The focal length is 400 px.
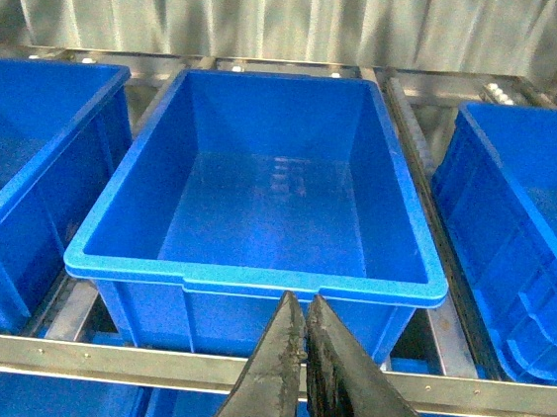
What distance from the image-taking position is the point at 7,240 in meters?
0.384

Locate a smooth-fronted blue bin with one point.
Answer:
(248, 272)

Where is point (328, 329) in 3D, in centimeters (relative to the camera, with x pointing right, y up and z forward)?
(1.0, -2.3, 7.5)

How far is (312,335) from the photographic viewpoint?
7.8 centimetres

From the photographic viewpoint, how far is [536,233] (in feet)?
1.299

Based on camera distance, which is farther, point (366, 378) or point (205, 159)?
point (205, 159)

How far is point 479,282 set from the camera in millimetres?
496

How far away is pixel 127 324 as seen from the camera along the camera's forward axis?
383 mm

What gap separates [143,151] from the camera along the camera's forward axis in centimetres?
47.1

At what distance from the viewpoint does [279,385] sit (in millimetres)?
60

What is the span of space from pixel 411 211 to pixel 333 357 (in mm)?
362

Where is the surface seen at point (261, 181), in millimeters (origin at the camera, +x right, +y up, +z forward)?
(-30, 48, 702)

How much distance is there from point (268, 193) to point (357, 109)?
21.8cm

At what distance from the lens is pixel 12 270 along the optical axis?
0.394 metres

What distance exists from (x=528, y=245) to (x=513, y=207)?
0.168ft

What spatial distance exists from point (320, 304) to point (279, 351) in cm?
2.1
